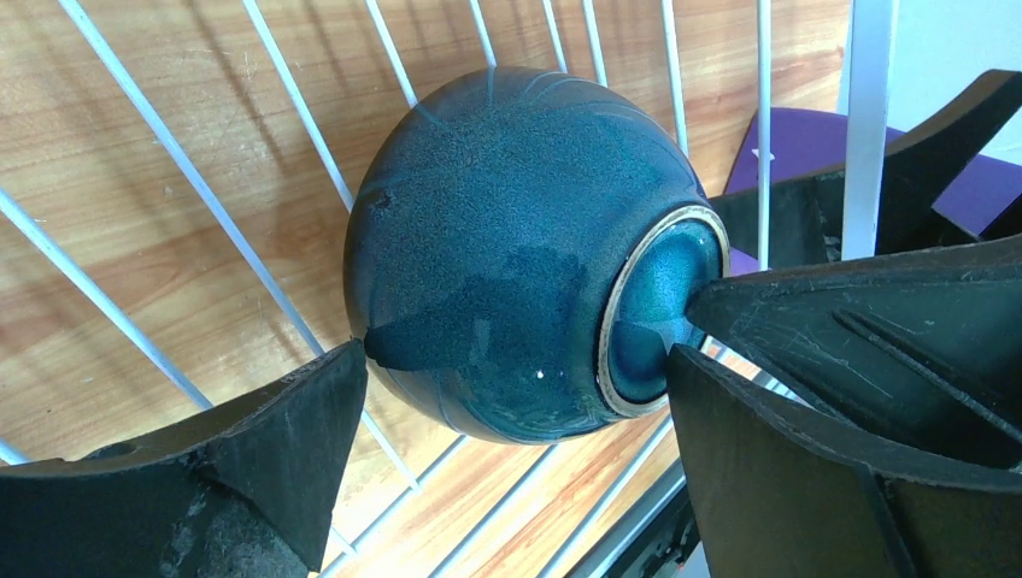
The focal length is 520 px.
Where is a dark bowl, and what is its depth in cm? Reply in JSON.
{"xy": [538, 241], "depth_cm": 12.0}
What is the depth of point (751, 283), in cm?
13.5
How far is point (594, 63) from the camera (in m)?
0.22
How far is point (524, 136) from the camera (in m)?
0.13
